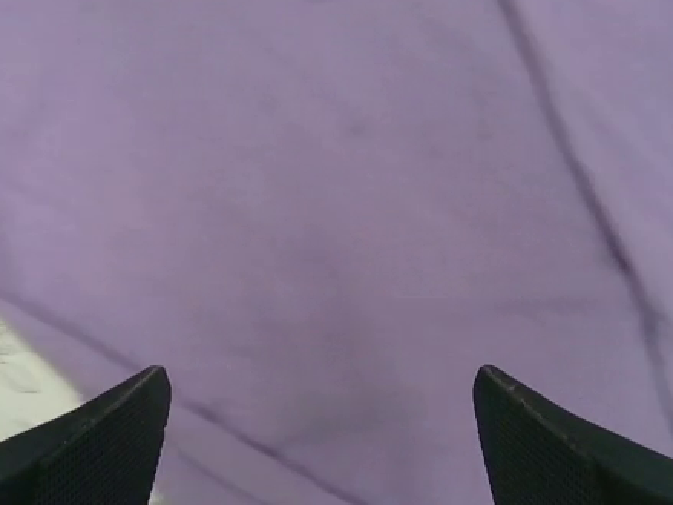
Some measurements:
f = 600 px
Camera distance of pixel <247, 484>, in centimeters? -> 26.1
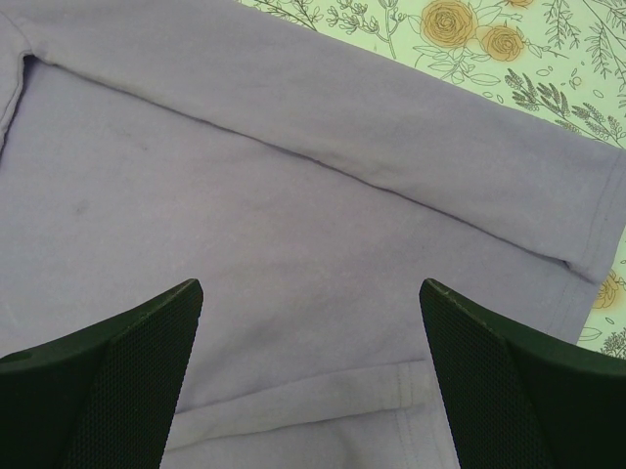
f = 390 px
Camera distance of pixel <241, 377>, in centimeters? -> 24.0
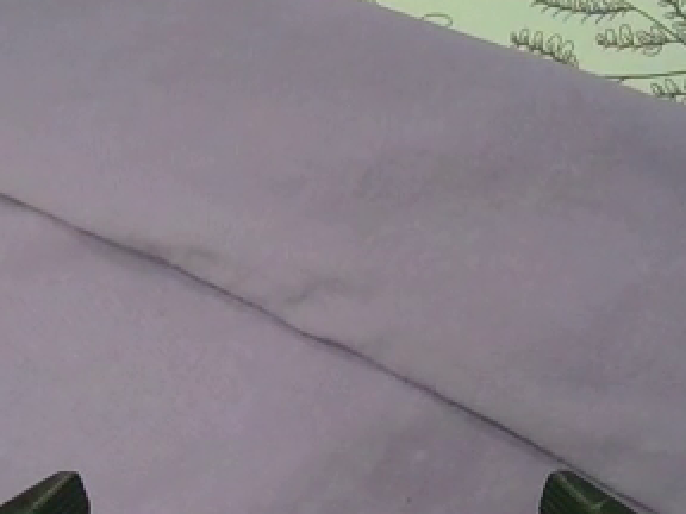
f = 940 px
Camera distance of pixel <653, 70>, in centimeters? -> 23.0
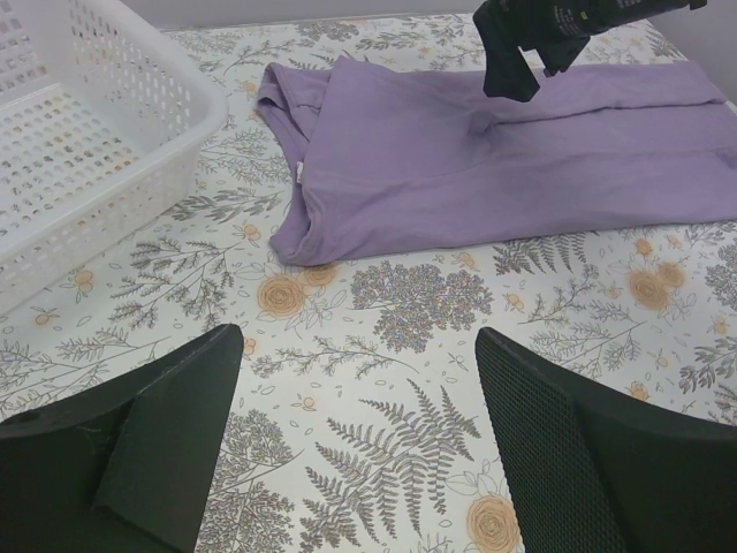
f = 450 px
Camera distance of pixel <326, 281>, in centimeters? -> 39.5
